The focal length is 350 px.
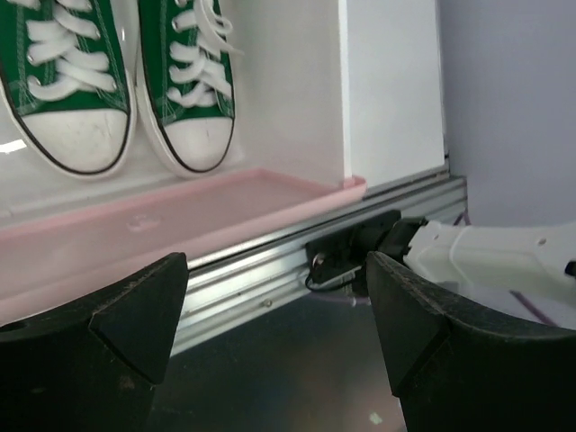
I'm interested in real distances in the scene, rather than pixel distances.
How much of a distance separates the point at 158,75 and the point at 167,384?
1.199 feet

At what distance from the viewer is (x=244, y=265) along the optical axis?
18.81 inches

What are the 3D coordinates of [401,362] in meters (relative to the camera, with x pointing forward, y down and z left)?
(0.109, 0.044, -0.035)

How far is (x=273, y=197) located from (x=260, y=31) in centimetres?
14.5

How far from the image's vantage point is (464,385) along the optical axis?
6.9cm

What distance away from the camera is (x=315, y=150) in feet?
0.953

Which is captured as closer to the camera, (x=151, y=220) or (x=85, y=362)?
(x=85, y=362)

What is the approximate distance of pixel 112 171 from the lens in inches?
11.57

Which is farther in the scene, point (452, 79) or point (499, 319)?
point (452, 79)

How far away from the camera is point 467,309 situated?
0.085 m

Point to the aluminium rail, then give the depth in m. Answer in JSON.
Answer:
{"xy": [296, 261], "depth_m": 0.522}

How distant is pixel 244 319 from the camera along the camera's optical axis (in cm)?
48.9

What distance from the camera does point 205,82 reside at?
296mm

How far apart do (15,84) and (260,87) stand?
18.5 centimetres

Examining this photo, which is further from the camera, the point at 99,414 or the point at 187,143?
the point at 187,143

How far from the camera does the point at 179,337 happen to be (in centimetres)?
44.2

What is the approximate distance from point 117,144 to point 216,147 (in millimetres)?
86

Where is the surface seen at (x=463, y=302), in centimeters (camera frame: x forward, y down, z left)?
(9.0, 2.1, -4.5)
